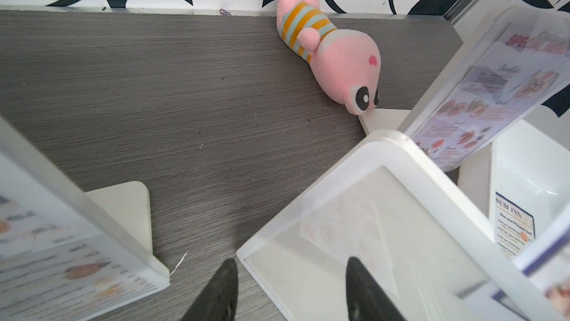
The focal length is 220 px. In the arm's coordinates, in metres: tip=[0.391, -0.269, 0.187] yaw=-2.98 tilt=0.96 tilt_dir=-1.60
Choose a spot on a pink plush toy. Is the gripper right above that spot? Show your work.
Pink plush toy: pixel (342, 56)
Going straight down, the gripper lands at: (249, 267)
Gap right in the picture: about 0.096 m
Gap up in the picture: about 0.233 m
Picture right, in the arm's axes = (cos(yaw), sin(yaw)) = (cos(-2.98), sin(-2.98)) = (-0.987, -0.161)
Picture up, in the arm's axes = (-sin(yaw), cos(yaw)) = (0.161, -0.987)
Move = gap right * picture right + gap up * picture up = 0.096 * (-0.987, -0.161) + 0.233 * (0.161, -0.987) = (-0.057, -0.245) m
Goal = tip + move = (0.391, -0.269) + (-0.057, -0.245) = (0.334, -0.514) m
Length of the move = sqrt((-0.057)^2 + (-0.245)^2) = 0.252 m
Lined up (within 0.02 m)? 0.252 >= 0.02, so no
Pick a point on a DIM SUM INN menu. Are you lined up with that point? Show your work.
DIM SUM INN menu: pixel (536, 56)
Going straight down, the gripper lands at: (249, 267)
Gap right in the picture: about 0.237 m
Gap up in the picture: about 0.166 m
Picture right, in the arm's axes = (cos(yaw), sin(yaw)) = (cos(-2.98), sin(-2.98)) = (-0.987, -0.161)
Picture up, in the arm's axes = (-sin(yaw), cos(yaw)) = (0.161, -0.987)
Move = gap right * picture right + gap up * picture up = 0.237 * (-0.987, -0.161) + 0.166 * (0.161, -0.987) = (-0.207, -0.202) m
Goal = tip + move = (0.391, -0.269) + (-0.207, -0.202) = (0.184, -0.471) m
Length of the move = sqrt((-0.207)^2 + (-0.202)^2) = 0.289 m
Lined up (within 0.02 m)? 0.289 >= 0.02, so no
